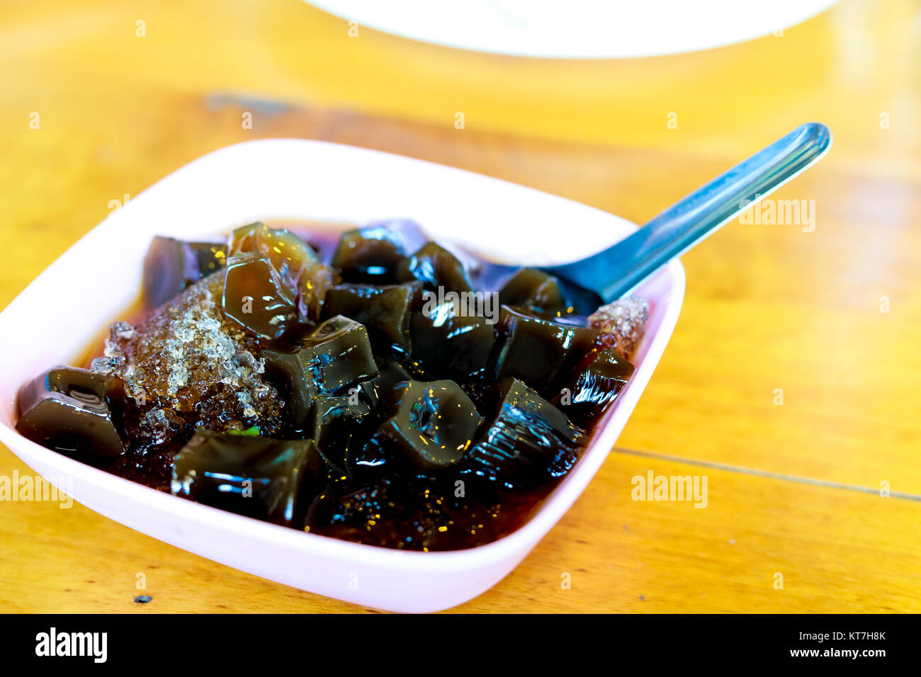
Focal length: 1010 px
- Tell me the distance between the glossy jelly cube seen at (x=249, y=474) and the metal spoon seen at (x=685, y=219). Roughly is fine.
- 11 cm
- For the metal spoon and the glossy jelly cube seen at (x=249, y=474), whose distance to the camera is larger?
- It would be the metal spoon.
